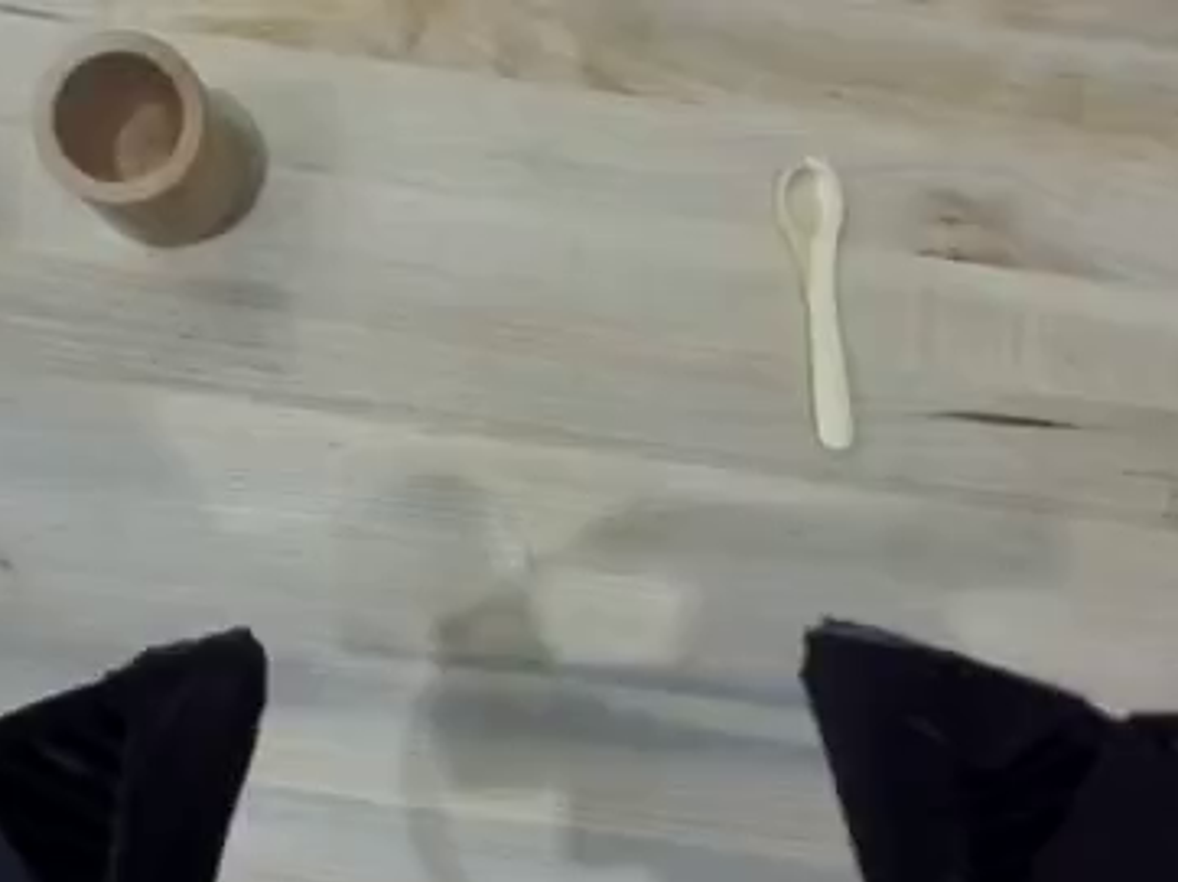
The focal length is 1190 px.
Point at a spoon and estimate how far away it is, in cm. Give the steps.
Location: (821, 297)
Edge pixels: (808, 157), (821, 443)
Size in the image = sqrt((821 - 808)^2 + (443 - 157)^2) = 286 px
Physical size: about 11.0 cm
Distance = focal length * physical size / size in the image = 1190 * 11.0 / 286 = 45.8 cm
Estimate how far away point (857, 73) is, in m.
0.458
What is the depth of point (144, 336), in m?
0.456
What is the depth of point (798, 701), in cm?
46.0
